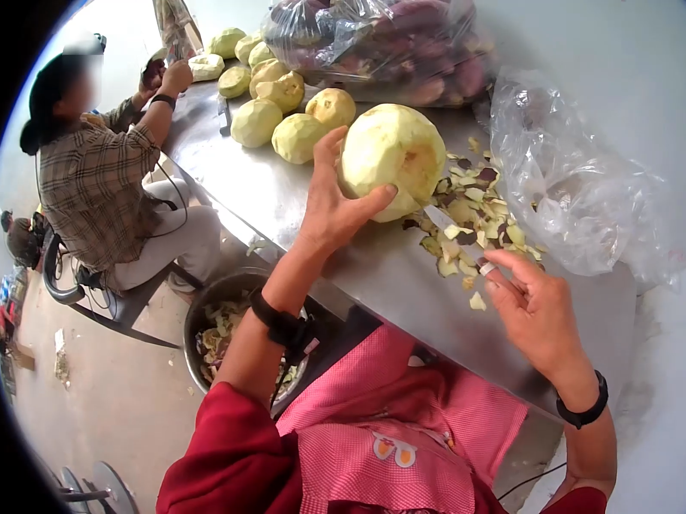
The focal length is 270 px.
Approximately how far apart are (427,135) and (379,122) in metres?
0.05

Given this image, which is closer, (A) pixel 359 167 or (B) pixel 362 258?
(A) pixel 359 167

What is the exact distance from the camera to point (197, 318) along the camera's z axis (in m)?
1.02

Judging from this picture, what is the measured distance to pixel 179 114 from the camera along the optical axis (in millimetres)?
568

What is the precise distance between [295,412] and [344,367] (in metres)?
0.12

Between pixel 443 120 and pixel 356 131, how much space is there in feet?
1.29

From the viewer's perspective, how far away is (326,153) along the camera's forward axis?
0.28 meters

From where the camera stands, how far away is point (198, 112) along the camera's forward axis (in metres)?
0.56

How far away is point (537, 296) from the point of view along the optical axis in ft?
0.56

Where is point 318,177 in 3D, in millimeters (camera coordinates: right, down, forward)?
(-29, -86, 278)

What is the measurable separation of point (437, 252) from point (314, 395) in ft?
0.98

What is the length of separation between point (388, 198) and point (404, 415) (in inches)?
14.36

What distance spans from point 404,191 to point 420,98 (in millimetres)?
283

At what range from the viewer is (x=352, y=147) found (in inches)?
10.80

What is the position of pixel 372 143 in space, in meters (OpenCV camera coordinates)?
(0.028, -0.120, 0.259)

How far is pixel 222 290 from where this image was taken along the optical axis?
0.99 meters

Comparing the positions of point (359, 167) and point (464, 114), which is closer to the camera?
point (359, 167)

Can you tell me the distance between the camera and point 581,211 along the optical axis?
288 mm

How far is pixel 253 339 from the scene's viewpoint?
0.883 feet

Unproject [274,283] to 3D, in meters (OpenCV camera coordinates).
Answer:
(-0.076, 0.028, 0.281)

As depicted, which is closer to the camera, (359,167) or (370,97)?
(359,167)

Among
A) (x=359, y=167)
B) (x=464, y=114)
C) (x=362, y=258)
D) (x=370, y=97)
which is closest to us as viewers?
(x=359, y=167)

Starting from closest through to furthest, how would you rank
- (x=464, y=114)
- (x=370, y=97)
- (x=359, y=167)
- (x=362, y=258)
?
(x=359, y=167), (x=362, y=258), (x=370, y=97), (x=464, y=114)
